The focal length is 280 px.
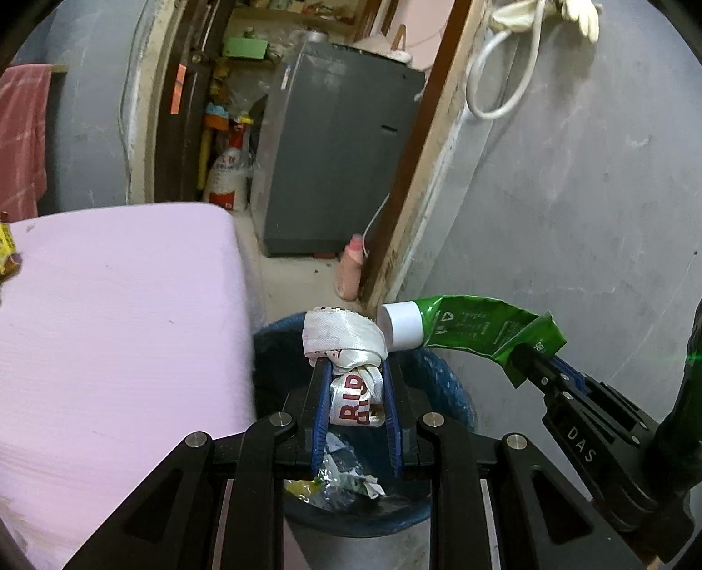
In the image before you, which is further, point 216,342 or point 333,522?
point 333,522

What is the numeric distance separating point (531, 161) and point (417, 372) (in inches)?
21.56

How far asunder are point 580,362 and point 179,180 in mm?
1607

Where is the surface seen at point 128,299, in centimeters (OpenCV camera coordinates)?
(-14.5, 0.8, 13.9)

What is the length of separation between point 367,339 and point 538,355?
4.57 inches

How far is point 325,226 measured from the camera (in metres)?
1.091

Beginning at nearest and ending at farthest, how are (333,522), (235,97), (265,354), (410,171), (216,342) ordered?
(216,342), (333,522), (265,354), (410,171), (235,97)

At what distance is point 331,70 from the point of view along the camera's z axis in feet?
2.348

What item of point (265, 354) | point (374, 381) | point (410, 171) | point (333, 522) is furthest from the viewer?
point (410, 171)

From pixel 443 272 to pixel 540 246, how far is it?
13.32 inches

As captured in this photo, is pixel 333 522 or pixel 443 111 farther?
pixel 443 111

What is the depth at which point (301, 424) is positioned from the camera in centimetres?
7.4

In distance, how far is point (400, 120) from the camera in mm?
913

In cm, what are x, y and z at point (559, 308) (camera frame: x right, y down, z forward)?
(42.9, 4.4, 45.6)

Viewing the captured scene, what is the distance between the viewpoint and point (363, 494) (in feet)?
1.142

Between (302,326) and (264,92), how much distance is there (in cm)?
158.0

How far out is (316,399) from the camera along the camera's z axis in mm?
86

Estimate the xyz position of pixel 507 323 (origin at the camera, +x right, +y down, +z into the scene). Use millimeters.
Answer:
(108, 26, 170)

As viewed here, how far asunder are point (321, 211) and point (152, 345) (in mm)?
974

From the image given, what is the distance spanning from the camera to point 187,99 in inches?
34.84

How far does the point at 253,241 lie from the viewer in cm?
117.7

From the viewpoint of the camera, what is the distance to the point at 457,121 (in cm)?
58.5

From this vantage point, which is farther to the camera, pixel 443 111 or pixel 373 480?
pixel 443 111
